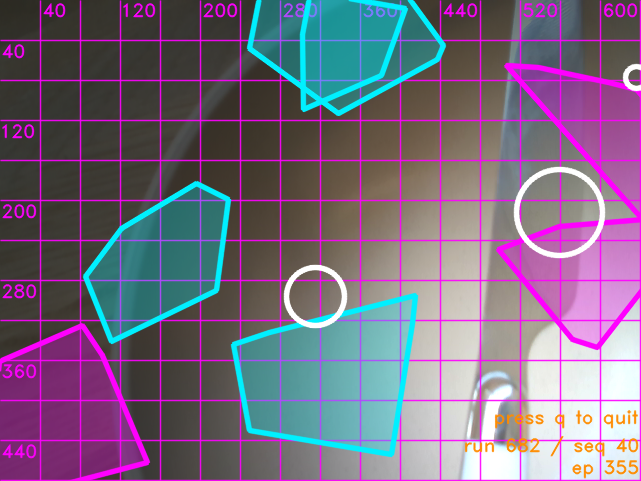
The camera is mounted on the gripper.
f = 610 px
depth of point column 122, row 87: 22.1 centimetres
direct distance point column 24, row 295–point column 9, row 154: 5.0 centimetres
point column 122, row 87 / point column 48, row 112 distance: 2.7 centimetres
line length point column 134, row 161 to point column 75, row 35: 5.3 centimetres
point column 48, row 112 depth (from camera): 21.7 centimetres
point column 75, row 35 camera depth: 22.4 centimetres
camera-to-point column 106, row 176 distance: 21.4 centimetres
